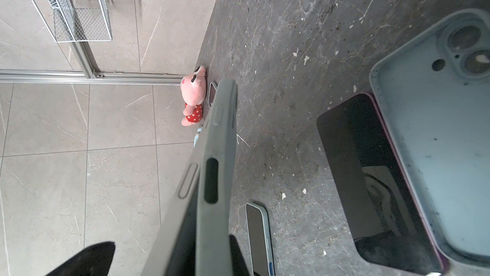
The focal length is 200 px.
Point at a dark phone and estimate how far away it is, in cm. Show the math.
Location: (393, 243)
Edge pixels: (343, 209), (406, 182)
Span in the image = √((406 − 343)² + (209 − 182)²) = 69 px
Actual span ≈ 6.8 cm
Depth = focal length × actual span ÷ span in the image = 200 × 6.8 ÷ 69 = 19.7 cm
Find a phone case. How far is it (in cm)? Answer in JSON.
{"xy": [446, 84], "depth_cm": 14.6}
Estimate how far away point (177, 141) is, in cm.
89.2
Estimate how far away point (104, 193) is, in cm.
75.3
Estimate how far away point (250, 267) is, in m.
0.457
